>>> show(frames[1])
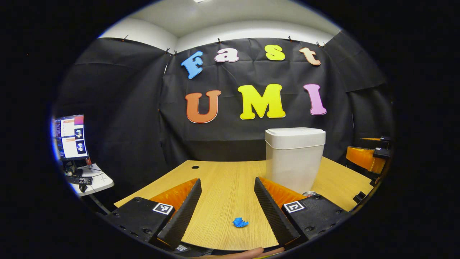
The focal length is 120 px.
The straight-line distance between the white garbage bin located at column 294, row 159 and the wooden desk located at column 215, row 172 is 46 cm.
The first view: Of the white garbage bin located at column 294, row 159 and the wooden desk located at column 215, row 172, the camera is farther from the wooden desk.
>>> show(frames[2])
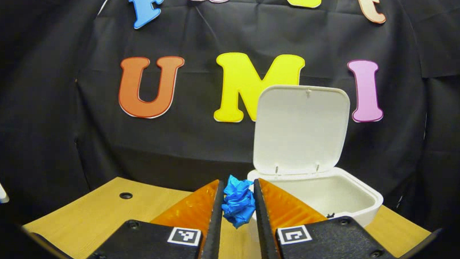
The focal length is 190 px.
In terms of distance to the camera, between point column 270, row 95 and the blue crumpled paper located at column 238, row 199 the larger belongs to point column 270, row 95.
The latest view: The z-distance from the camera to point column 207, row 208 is 10 cm.
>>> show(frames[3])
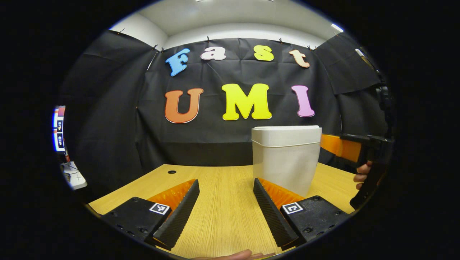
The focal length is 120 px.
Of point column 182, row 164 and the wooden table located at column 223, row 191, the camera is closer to the wooden table located at column 223, row 191.
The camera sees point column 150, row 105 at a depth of 76 cm.
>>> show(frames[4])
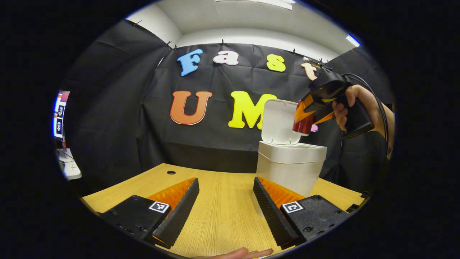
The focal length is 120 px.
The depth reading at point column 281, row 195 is 10 cm.
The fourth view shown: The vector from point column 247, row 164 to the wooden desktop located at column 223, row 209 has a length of 43 cm.
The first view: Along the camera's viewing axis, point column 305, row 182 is 28 cm out.
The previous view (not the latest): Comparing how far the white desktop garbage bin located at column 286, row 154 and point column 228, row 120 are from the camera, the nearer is the white desktop garbage bin located at column 286, row 154.
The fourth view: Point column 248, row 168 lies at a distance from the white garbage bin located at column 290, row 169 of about 50 cm.
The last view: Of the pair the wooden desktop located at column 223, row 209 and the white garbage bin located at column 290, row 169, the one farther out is the wooden desktop.
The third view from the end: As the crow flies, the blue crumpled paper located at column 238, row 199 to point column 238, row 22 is 73 cm.
